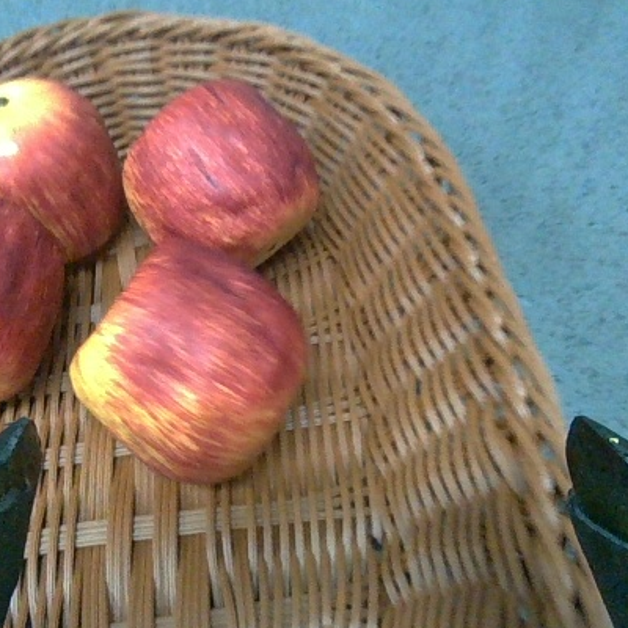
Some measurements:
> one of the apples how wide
~61 mm.
